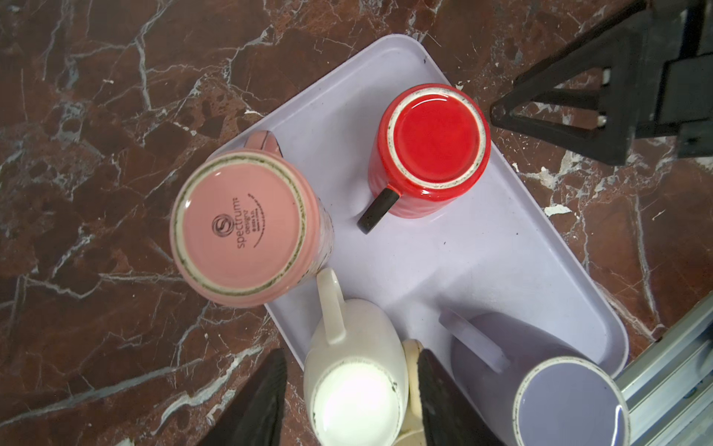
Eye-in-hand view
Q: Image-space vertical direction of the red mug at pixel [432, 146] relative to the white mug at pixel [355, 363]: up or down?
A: up
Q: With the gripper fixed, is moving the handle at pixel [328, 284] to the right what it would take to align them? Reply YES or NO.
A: YES
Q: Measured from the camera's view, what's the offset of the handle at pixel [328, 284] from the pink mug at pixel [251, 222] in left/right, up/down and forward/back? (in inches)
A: right: 1.5 inches, down: 1.8 inches, forward: 2.2 inches
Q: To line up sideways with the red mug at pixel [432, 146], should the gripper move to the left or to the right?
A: right
